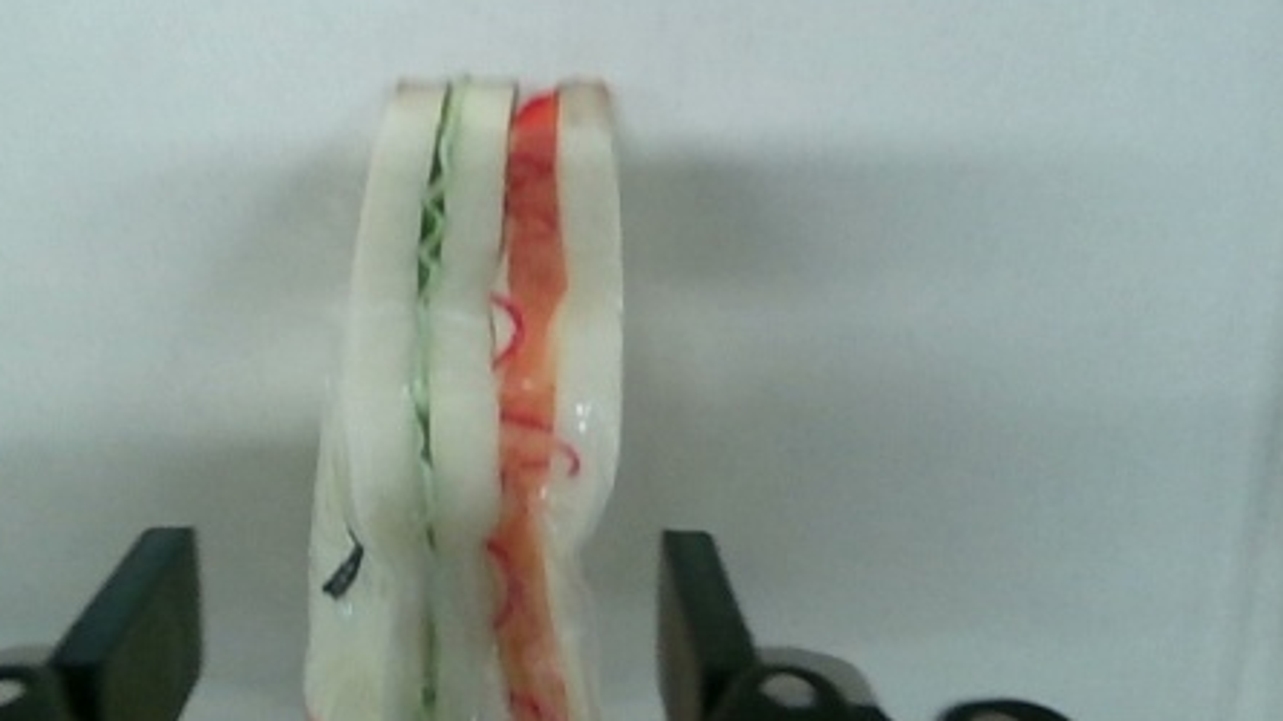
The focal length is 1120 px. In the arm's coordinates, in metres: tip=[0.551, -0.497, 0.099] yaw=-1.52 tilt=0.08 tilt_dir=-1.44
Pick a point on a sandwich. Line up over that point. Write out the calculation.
Sandwich: at (482, 462)
Going straight down, the gripper lands at: (433, 500)
Gap right in the picture ≈ 0.008 m
Gap up in the picture ≈ 0.007 m
Picture right, in the arm's axes = (cos(yaw), sin(yaw)) = (cos(-1.52), sin(-1.52)) = (0.051, -0.999)
Picture up, in the arm's axes = (-sin(yaw), cos(yaw)) = (0.999, 0.051)
Move = gap right · picture right + gap up · picture up = 0.008 · (0.051, -0.999) + 0.007 · (0.999, 0.051) = (0.007, -0.008) m
New position = tip + move = (0.551, -0.497) + (0.007, -0.008) = (0.558, -0.505) m
Distance to move = √(0.007² + (-0.008)²) = 0.011 m
Lined up to begin with (within 0.02 m)? 0.011 < 0.02, so yes
